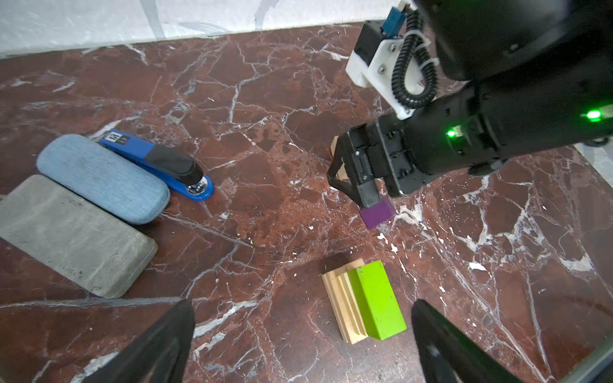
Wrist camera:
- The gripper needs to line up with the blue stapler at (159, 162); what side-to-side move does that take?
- 17.2 cm left
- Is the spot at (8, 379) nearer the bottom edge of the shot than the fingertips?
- yes
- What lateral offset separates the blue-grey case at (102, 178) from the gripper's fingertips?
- 24.2 cm left
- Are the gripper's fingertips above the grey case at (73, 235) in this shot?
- no
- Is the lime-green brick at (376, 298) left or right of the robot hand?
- right
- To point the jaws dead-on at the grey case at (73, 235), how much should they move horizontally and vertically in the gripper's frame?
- 25.2 cm left, then 5.8 cm down
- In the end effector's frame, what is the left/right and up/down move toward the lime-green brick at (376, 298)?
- 7.0 cm right, then 9.0 cm down
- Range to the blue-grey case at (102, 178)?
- 26.0 cm
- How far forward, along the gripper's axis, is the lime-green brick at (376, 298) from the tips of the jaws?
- 7.8 cm
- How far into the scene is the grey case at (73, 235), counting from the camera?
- 23.5 cm
